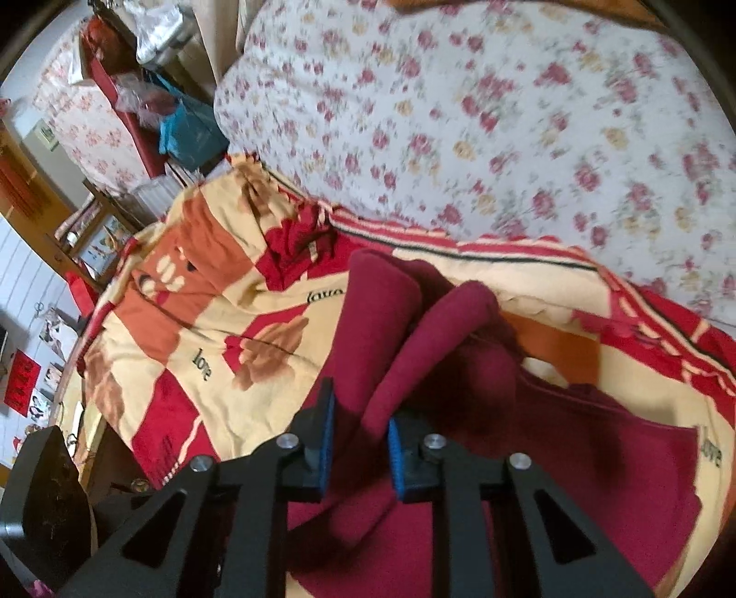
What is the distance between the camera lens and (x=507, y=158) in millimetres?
225

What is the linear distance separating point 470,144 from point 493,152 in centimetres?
2.9

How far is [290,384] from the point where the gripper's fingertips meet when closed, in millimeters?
169

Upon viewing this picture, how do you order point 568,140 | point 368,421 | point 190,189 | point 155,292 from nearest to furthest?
1. point 368,421
2. point 568,140
3. point 155,292
4. point 190,189

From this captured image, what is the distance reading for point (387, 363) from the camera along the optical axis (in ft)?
0.356

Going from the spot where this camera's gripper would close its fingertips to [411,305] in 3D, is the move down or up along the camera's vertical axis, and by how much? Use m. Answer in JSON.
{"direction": "up", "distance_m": 0.040}

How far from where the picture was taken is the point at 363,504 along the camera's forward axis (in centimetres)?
11.0

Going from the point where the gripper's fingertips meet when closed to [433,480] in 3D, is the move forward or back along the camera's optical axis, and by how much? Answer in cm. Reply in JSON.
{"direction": "back", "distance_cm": 6.3}

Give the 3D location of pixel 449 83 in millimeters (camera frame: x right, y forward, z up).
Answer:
(105, 223, 259)

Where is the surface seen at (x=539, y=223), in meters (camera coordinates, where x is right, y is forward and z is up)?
(0.188, 0.233, 0.093)

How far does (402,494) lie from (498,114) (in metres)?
0.318

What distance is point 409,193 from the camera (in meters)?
0.324

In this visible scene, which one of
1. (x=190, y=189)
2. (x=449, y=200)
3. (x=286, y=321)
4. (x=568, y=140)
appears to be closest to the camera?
(x=568, y=140)

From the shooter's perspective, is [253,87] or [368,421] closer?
[368,421]

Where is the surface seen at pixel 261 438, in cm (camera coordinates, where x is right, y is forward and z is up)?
(-9.3, 25.1, -12.3)

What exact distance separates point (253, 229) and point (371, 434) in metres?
0.404

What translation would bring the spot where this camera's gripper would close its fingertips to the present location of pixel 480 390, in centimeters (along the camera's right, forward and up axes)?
(6.6, 0.7, -0.4)

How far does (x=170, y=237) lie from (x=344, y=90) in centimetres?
40.1

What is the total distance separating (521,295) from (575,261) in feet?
0.235

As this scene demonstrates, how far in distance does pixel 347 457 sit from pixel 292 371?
0.194 meters

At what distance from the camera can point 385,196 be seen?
34.9cm

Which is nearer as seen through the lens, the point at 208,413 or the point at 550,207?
the point at 550,207

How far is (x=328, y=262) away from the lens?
394 mm

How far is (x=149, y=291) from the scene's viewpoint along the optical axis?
390 millimetres

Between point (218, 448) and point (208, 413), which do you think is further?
point (208, 413)

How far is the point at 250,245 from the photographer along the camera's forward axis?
0.419 m

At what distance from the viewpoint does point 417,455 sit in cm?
7.6
